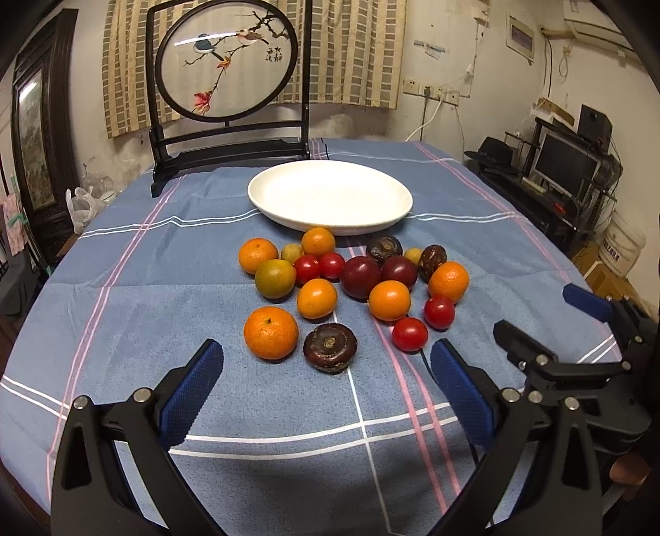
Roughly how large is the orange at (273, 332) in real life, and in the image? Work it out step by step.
Physical span ~ 4.3 cm
Opposite edges: (243, 332), (298, 332)
Apparent span = 298 - 243 = 55 px
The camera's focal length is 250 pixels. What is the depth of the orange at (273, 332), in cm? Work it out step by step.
Depth = focal length * physical span / apparent span = 250 * 4.3 / 55 = 19.5 cm
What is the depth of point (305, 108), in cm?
45.0
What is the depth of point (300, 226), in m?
0.299
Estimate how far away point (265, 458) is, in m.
0.135
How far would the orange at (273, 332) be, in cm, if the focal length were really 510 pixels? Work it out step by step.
Depth = focal length * physical span / apparent span = 510 * 4.3 / 55 = 39.9 cm
